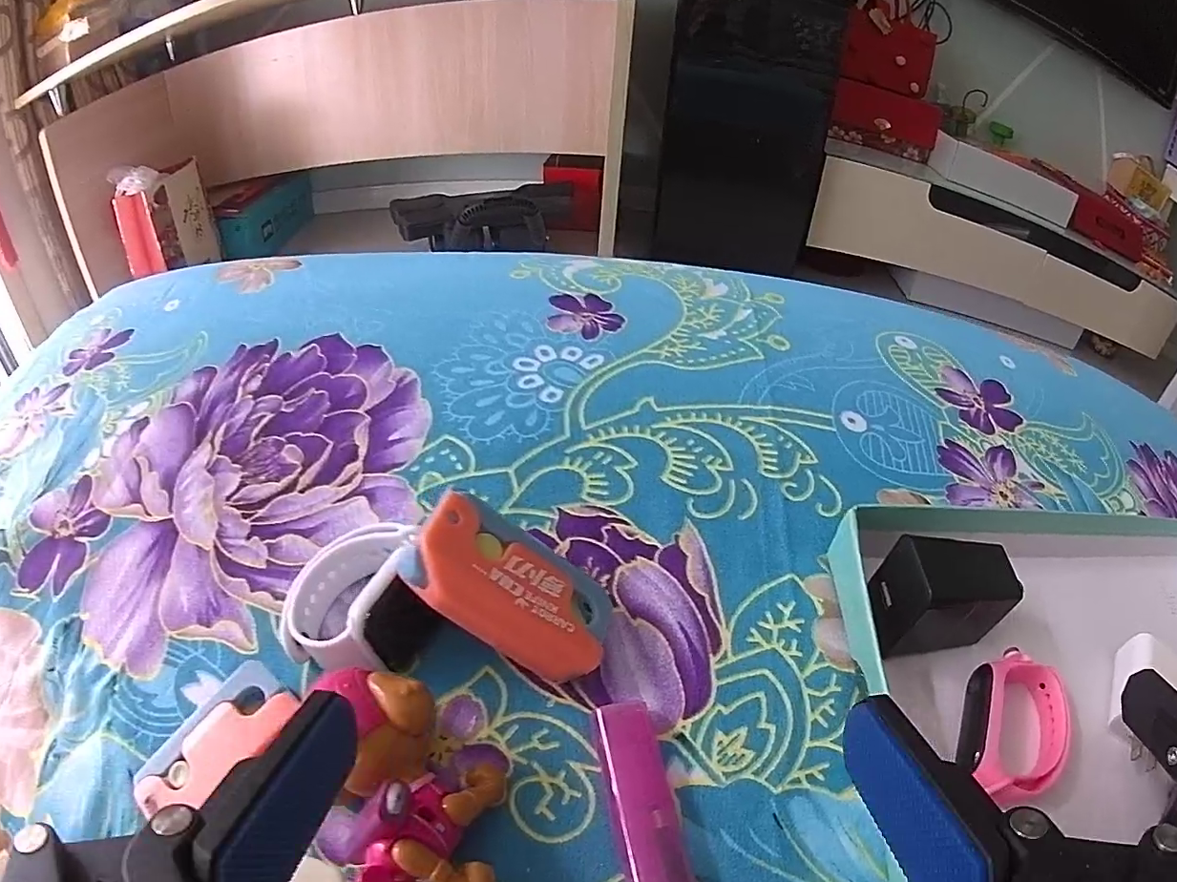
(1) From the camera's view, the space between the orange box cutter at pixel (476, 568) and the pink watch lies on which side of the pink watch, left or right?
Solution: left
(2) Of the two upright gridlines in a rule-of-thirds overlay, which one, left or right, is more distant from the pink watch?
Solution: left
